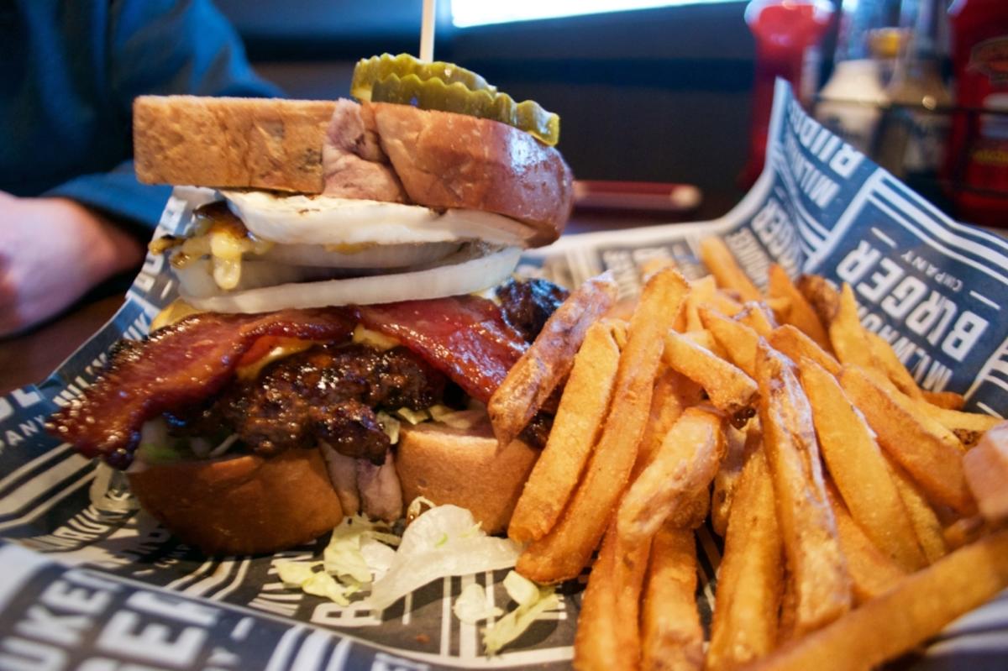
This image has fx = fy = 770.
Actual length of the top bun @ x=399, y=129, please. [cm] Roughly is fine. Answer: 11 centimeters
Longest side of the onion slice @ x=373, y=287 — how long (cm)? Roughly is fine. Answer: 9 centimeters
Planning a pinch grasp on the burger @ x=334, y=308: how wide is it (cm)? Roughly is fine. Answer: 12 centimeters
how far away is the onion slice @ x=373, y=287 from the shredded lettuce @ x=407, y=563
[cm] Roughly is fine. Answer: 7 centimeters
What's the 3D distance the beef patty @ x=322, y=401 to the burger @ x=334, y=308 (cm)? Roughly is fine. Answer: 3 centimeters
